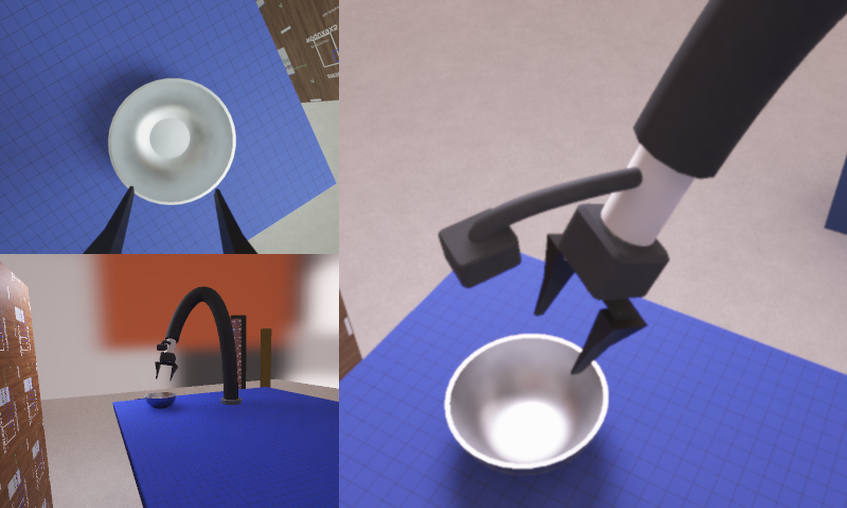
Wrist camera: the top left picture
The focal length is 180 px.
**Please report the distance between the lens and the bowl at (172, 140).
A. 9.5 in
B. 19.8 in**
A

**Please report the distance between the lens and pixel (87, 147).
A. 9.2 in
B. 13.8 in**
A

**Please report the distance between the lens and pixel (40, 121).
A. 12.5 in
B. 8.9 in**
B

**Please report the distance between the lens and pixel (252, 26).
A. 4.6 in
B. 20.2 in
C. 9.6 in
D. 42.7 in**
C

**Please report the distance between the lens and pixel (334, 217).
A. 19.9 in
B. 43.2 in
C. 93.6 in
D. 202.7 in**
B

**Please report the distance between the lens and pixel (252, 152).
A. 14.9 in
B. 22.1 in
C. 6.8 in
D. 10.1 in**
D

